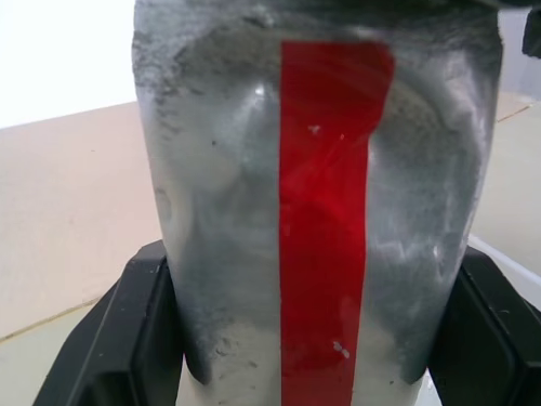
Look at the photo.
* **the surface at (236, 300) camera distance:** 6.4 centimeters
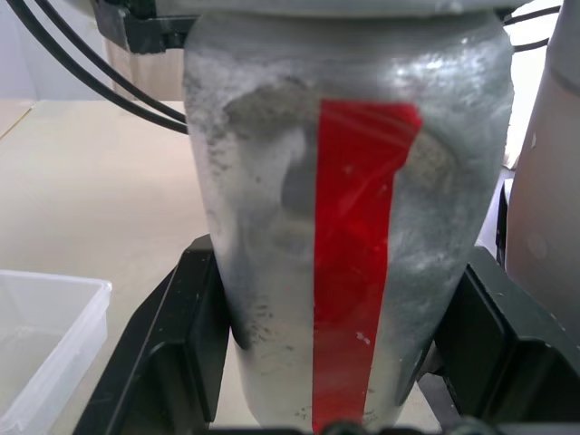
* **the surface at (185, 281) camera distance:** 6.8 centimeters
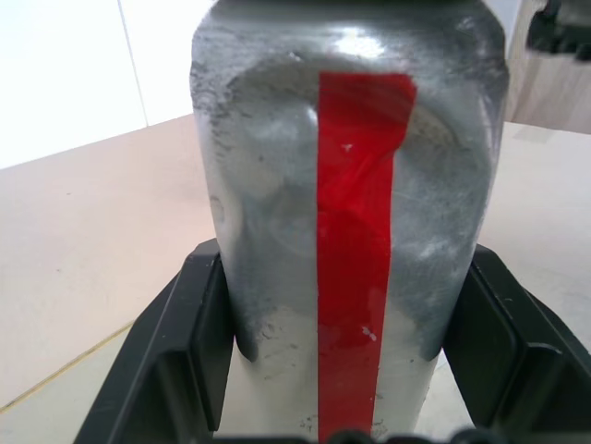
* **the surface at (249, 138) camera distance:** 5.7 centimeters
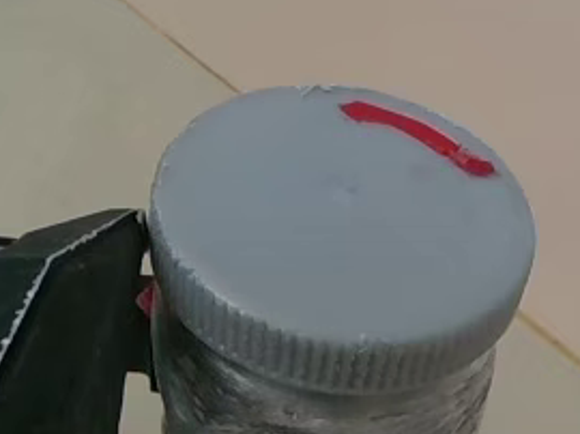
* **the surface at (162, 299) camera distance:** 9.2 centimeters
